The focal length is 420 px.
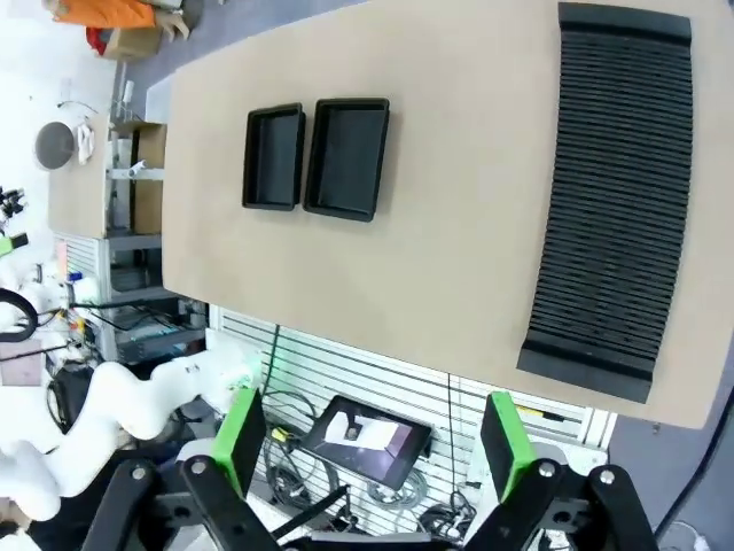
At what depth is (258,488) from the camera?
1126 mm

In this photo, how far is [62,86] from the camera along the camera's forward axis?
7.533 feet

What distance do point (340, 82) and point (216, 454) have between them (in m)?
0.672

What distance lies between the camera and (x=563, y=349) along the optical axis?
48.1 cm

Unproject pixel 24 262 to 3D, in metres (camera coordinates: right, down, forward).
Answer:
(-2.221, -0.162, 2.005)

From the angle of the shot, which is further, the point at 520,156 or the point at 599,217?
the point at 520,156

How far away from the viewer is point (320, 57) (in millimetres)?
657

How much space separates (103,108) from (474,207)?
11.093 feet

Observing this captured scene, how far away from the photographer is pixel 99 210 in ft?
5.075

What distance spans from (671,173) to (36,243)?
11.336 feet

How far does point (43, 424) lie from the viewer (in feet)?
7.347

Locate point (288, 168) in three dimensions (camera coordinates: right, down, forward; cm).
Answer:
(-14.4, -21.9, 72.7)

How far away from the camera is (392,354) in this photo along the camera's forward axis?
25.83 inches

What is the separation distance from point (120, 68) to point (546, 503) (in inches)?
149.43

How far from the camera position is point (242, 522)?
7.5 cm

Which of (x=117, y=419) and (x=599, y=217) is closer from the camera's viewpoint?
(x=599, y=217)

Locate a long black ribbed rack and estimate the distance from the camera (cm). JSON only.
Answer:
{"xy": [614, 189], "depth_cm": 42.6}

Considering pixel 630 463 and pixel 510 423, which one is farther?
pixel 630 463
